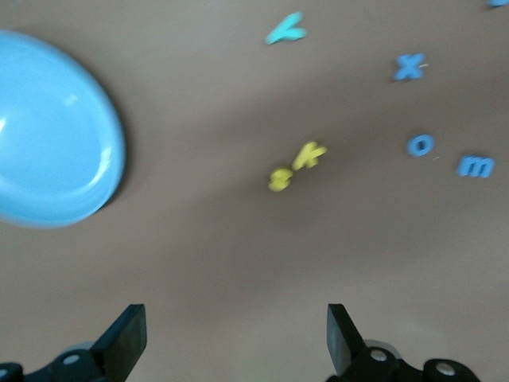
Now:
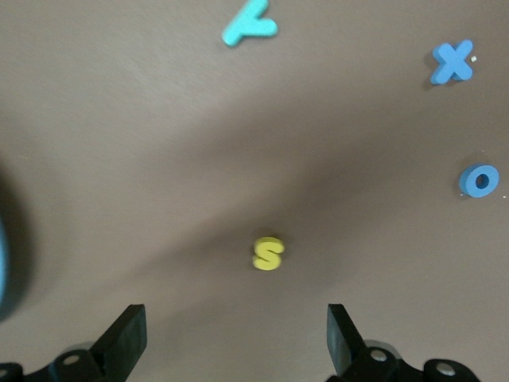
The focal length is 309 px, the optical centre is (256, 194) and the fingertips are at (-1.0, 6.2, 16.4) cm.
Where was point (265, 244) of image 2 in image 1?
[278, 173]
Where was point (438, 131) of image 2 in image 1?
[395, 110]
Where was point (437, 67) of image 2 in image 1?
[397, 69]
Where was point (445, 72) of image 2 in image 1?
[403, 73]
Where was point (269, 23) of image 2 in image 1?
[298, 31]
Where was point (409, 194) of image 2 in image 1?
[372, 151]
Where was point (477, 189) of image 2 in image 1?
[417, 150]
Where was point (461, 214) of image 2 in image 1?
[406, 167]
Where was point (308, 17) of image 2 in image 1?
[323, 28]
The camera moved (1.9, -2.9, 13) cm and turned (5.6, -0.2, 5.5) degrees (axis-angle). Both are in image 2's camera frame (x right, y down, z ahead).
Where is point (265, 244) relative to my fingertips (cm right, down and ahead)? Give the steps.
Same point in image 1: (278, 173)
Lens distortion: small
Corrected for the turn = (278, 173) rotated by (-5.6, 0.2, -5.5) degrees = (278, 201)
Disparity in y = 201 - 244 = -43 px
Pixels from centre = 201 - 194 = 7 px
Depth = (focal length · move down - pixels from centre · move ahead) / disparity = (309 · (-2.9) - 7 · 13) / (-43) = (-896.1 - 91) / (-43) = -987.1 / (-43) = 23.0 cm
Right of the camera = (x - centre x) · depth / focal length = (265 - 256) · 23.0 / 309 = 0.7 cm
Down from the camera = (y - centre y) · depth / focal length = (244 - 194) · 23.0 / 309 = 3.7 cm
Offset = (right, down, depth) - fingertips = (0.7, 3.7, 23.0) - (-1.0, 6.2, 16.4) = (1.7, -2.5, 6.6) cm
Would closing now pinch that exact spot? no
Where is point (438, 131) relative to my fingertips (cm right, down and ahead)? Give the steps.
Same point in image 1: (395, 110)
Lens distortion: small
Corrected for the turn = (395, 110) rotated by (-5.6, 0.2, -5.5) degrees = (386, 129)
Disparity in x = 386 - 438 = -52 px
Pixels from centre = 386 - 256 = 130 px
Depth = (focal length · move right - pixels from centre · move ahead) / disparity = (309 · 1.9 - 130 · 13) / (-52) = (587.1 - 1690) / (-52) = -1102.9 / (-52) = 21.2 cm
Right of the camera = (x - centre x) · depth / focal length = (438 - 256) · 21.2 / 309 = 12.5 cm
Down from the camera = (y - centre y) · depth / focal length = (131 - 194) · 21.2 / 309 = -4.3 cm
Offset = (right, down, depth) - fingertips = (12.5, -4.3, 21.2) - (-1.0, 6.2, 16.4) = (13.5, -10.5, 4.8) cm
Would closing now pinch that exact spot? no
